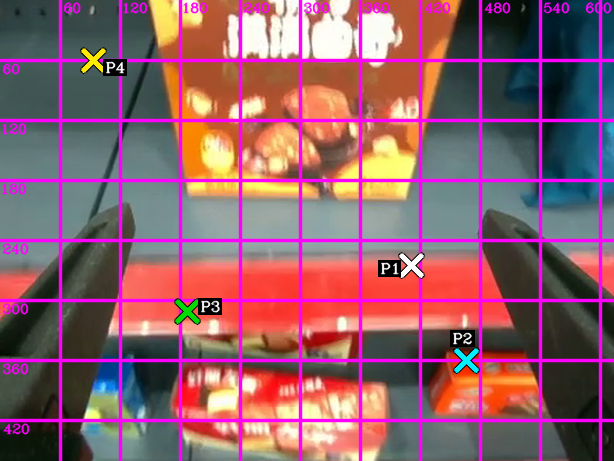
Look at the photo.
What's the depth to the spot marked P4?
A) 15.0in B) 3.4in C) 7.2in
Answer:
A)
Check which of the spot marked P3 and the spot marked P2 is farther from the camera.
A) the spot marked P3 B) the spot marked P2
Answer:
B)
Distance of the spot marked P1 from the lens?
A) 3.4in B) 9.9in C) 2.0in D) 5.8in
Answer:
B)
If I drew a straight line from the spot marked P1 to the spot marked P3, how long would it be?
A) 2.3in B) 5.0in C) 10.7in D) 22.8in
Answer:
B)
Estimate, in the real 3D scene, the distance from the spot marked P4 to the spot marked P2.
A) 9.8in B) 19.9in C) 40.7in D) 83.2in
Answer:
B)
